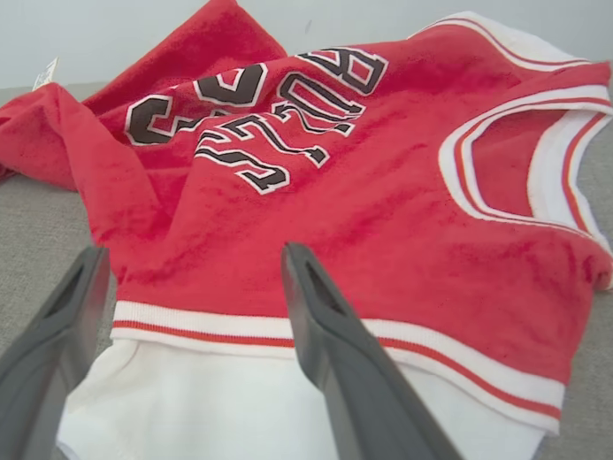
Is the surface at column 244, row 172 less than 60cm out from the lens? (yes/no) yes
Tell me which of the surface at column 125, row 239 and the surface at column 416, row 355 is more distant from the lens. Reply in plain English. Between the surface at column 125, row 239 and the surface at column 416, row 355, the greater distance from the camera belongs to the surface at column 125, row 239.
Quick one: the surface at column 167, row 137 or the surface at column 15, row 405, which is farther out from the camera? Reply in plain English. Comparing the surface at column 15, row 405 with the surface at column 167, row 137, the object at greater depth is the surface at column 167, row 137.
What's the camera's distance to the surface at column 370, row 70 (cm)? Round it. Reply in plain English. Measured from the camera, the surface at column 370, row 70 is 29cm away.
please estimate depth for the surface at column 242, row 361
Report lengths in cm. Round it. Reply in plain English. The estimated depth of the surface at column 242, row 361 from the camera is 17cm.
